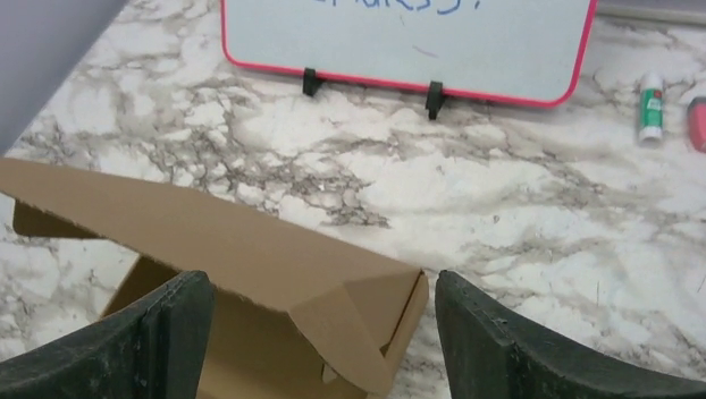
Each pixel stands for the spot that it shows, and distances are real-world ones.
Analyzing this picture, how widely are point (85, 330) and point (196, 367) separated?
0.04m

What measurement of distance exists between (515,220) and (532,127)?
0.370 ft

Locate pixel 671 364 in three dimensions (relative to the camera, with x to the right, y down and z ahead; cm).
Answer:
(25.4, 13.2, 39.2)

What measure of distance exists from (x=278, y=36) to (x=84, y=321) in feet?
1.28

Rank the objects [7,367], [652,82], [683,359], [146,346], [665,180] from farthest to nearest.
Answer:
1. [652,82]
2. [665,180]
3. [683,359]
4. [146,346]
5. [7,367]

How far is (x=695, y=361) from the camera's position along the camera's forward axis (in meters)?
0.39

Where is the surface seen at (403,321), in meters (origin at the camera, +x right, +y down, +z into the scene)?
(0.041, 0.099, 0.399)

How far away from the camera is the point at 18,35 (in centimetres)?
69.8

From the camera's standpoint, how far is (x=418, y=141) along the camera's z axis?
54.6 cm

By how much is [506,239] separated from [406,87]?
0.663ft

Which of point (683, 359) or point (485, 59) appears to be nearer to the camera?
point (683, 359)

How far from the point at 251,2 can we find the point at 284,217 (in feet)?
0.88

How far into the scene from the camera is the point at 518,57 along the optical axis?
19.63 inches

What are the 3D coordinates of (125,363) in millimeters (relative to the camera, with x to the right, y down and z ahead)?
(-42, 30, 88)

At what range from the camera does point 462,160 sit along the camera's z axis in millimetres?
523

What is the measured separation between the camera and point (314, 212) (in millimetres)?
526

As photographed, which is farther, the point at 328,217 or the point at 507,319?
the point at 328,217

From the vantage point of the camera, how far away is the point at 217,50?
2.248 feet

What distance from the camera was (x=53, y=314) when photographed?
0.52 metres

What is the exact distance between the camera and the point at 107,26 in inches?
32.08

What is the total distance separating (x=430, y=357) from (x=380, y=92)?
313mm

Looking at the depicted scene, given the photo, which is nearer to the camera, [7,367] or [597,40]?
[7,367]

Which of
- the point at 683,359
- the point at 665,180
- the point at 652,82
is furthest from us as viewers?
the point at 652,82
